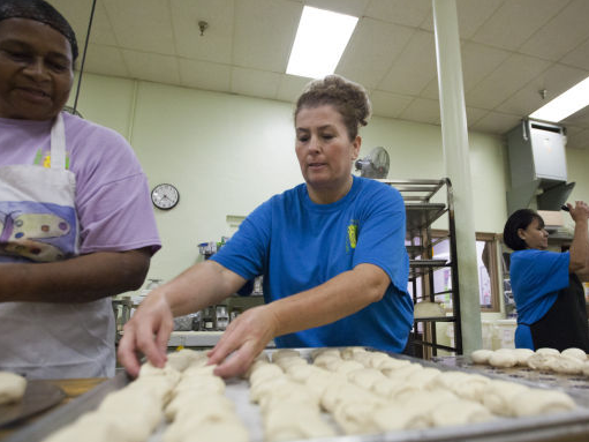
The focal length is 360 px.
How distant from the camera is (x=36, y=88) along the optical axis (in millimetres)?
874

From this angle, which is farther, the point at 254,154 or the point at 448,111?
the point at 254,154

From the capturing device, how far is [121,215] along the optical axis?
0.84m

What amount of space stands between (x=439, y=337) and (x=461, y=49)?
10.3 ft

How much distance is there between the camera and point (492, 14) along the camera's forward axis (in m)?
3.12

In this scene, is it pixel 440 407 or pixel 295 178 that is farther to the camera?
pixel 295 178

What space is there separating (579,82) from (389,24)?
2.41 meters

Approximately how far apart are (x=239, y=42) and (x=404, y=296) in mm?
3101

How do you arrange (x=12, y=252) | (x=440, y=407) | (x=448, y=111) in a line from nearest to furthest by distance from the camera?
(x=440, y=407) < (x=12, y=252) < (x=448, y=111)

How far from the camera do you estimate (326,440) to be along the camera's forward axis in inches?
13.0

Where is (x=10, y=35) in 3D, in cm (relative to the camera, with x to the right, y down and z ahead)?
(-70, -46, 82)

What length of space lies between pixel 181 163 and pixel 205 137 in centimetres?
42

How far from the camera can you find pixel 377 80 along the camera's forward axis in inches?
155

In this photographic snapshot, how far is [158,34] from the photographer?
3.23m

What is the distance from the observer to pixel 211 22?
3097 millimetres

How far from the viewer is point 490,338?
4382 mm

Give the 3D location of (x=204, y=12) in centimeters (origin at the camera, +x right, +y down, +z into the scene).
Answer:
(-78, -180, 299)

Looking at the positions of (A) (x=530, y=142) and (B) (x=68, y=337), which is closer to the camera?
(B) (x=68, y=337)

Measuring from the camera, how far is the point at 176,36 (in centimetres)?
326

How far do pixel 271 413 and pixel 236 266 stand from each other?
66 cm

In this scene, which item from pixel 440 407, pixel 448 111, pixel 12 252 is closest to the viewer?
pixel 440 407

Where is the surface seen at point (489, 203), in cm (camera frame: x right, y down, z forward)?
(256, -23, 491)

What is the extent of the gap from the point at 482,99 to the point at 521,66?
59cm
